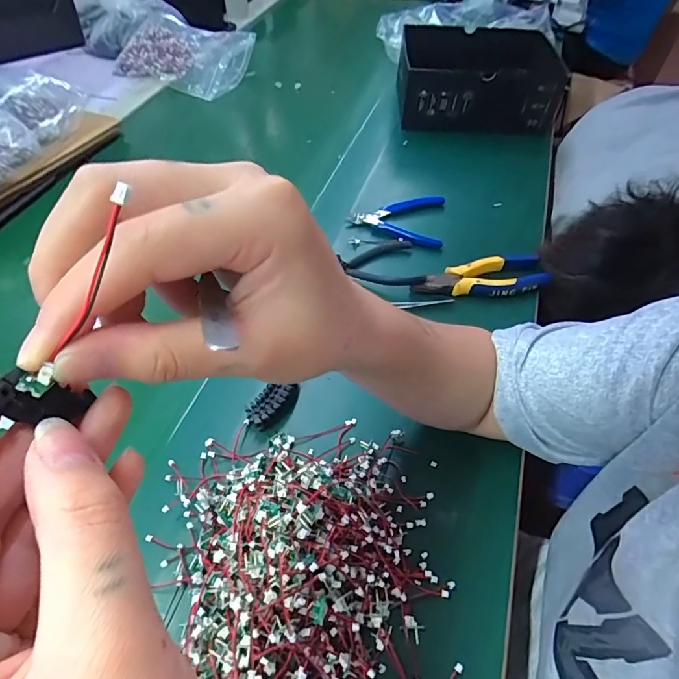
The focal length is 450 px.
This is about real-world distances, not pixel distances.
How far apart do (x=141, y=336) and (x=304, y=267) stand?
5.3 cm

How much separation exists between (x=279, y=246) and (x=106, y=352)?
0.189 feet

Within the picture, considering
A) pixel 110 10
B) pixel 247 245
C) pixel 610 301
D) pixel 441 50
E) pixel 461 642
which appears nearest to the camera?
pixel 247 245

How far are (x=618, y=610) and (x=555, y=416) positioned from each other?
0.358 ft

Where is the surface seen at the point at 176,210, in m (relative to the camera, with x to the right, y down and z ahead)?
(-0.045, -0.035, 0.124)

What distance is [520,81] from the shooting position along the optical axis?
67.1 cm

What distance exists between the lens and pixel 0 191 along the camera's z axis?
59.2 centimetres

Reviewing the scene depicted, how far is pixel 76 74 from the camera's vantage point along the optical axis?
93.1 cm

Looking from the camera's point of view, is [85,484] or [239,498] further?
[239,498]

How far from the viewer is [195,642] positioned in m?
0.283

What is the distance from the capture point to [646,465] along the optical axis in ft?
0.851

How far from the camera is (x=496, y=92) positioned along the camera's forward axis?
0.686 meters

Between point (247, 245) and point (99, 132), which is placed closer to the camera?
point (247, 245)

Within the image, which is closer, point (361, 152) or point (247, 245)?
point (247, 245)

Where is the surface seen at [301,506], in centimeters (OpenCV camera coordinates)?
(-2.6, 11.3, 30.1)

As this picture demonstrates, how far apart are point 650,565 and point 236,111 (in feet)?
3.641

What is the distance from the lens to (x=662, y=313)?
0.818 ft

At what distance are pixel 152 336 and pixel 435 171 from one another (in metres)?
0.671

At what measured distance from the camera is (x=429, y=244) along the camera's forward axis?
56.3cm

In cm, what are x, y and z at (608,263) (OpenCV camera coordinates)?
(30.3, -8.6, 51.6)

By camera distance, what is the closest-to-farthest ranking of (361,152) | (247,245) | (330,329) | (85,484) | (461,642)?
(85,484), (247,245), (330,329), (461,642), (361,152)

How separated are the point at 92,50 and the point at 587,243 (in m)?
1.025

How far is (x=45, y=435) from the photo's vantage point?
114 mm
